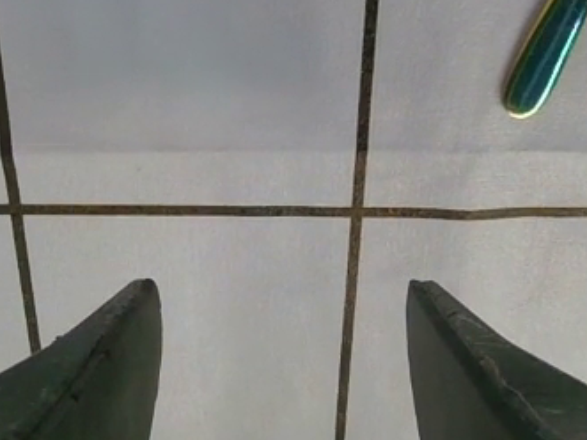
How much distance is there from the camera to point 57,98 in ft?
0.560

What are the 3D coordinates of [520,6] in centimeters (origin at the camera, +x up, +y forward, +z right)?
(4.7, 16.6, 5.0)

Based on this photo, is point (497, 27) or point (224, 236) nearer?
point (497, 27)

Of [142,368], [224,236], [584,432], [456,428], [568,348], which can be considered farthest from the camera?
[568,348]

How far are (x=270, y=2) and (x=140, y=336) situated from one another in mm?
79

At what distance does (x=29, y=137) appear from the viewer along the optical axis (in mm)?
175

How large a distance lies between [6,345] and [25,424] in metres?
0.131

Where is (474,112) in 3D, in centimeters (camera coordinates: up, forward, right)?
(2.5, 17.7, 4.2)

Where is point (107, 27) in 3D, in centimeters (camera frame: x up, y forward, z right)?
(4.2, 16.4, -4.0)

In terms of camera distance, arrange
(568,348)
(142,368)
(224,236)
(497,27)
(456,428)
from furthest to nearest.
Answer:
(568,348) → (224,236) → (497,27) → (142,368) → (456,428)

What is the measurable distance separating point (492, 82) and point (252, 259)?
0.072m

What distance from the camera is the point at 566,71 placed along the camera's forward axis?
17.3 centimetres

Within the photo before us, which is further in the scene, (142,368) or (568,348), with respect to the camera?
(568,348)

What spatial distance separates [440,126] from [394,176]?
16 mm

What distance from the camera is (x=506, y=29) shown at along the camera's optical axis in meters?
0.168

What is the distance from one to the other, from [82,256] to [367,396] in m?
0.087

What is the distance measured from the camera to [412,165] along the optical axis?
18.2cm

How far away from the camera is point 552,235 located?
0.193m

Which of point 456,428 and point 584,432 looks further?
point 456,428

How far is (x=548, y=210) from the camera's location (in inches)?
7.47

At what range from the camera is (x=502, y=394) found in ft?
0.288

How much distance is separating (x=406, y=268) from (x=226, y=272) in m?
0.046

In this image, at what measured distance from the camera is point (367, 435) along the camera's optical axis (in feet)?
0.722
